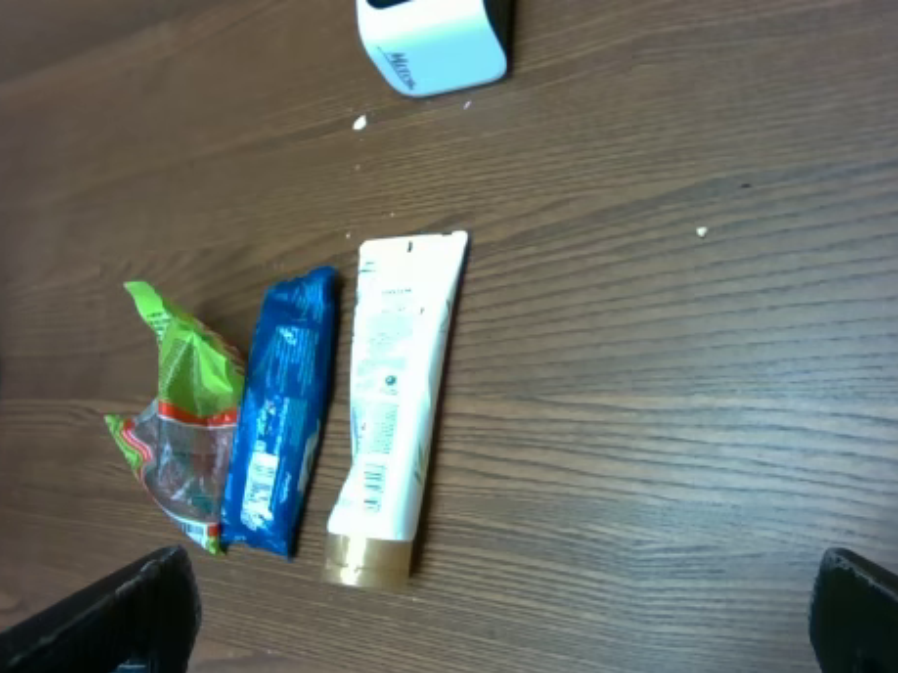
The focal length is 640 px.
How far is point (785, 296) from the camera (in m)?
0.315
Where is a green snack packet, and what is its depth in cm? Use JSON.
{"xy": [175, 439], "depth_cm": 39.7}
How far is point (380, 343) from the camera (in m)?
0.376
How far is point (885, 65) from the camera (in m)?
0.320
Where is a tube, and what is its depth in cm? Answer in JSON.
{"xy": [409, 265], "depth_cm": 39.9}
